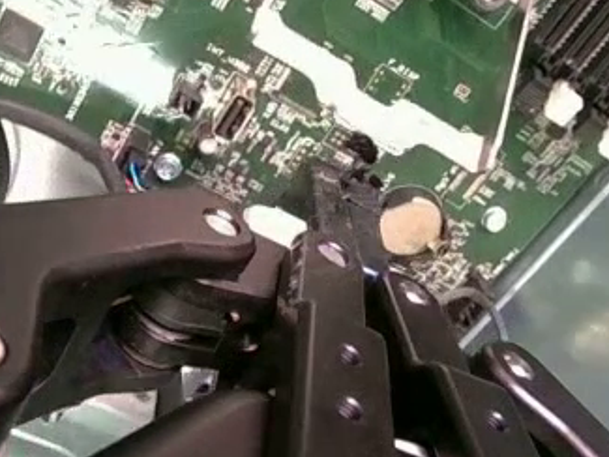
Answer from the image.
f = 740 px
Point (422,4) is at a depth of 19.8 cm.
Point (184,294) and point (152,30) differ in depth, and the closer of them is point (184,294).
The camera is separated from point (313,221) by 14.3 cm.
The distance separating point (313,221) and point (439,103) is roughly 8.6 cm.
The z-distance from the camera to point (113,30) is 19.4 cm.
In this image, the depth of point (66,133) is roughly 19.6 cm.
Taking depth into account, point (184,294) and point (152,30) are 11.0 cm apart.
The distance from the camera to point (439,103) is 21.2 cm.
